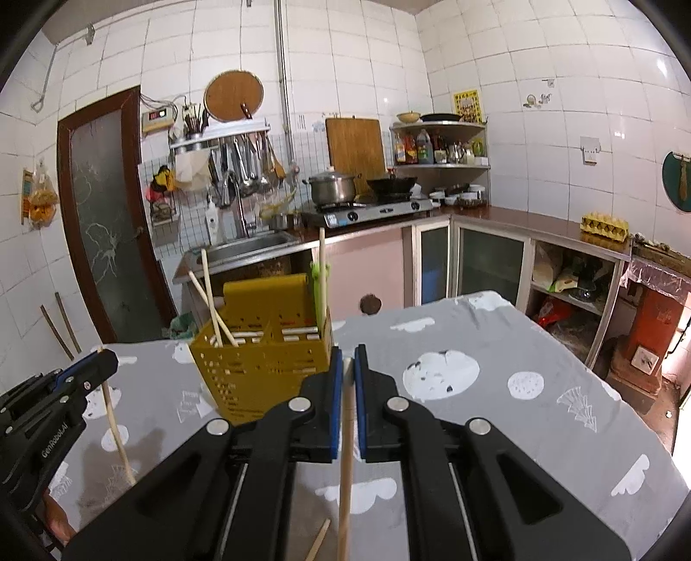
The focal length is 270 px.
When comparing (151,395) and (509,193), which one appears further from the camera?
(509,193)

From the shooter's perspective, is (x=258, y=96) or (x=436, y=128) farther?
(x=436, y=128)

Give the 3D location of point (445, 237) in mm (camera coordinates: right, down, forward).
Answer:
(612, -282, 1557)

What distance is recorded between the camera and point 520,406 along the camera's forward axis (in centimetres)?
25.6

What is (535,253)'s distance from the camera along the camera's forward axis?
110.7cm

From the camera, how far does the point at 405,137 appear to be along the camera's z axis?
179.5cm

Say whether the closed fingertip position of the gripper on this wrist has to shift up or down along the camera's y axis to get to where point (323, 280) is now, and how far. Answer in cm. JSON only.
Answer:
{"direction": "up", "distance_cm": 4.0}

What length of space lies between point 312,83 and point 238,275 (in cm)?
137.0

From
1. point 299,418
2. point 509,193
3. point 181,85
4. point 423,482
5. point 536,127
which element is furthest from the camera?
point 509,193

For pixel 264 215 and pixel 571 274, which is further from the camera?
pixel 264 215

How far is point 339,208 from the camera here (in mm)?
1361

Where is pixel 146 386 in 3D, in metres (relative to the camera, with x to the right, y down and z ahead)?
(-0.355, 0.183, 0.347)

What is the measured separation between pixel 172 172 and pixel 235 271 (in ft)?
2.296

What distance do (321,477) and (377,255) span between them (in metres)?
1.254

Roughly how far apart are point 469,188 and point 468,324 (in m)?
1.714

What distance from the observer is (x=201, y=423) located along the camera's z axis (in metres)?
0.288

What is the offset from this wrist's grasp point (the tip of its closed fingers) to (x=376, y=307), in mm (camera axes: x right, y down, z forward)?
(173, 101, 1384)

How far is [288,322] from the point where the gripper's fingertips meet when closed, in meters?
0.202

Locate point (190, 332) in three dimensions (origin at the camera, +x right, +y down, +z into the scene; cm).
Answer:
(-78.7, 25.0, 116.6)

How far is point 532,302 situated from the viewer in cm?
123.7

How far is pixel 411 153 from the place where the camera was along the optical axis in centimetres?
181.0

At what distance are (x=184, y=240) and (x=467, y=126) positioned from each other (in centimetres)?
206.5

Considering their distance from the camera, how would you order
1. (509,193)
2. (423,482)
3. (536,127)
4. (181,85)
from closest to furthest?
1. (423,482)
2. (181,85)
3. (536,127)
4. (509,193)

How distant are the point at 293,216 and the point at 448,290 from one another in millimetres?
1112

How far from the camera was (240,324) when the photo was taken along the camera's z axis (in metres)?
0.318

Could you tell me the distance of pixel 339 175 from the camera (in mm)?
1309

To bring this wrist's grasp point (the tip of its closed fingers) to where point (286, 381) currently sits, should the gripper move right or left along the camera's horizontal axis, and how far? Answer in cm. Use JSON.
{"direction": "left", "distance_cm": 6.3}
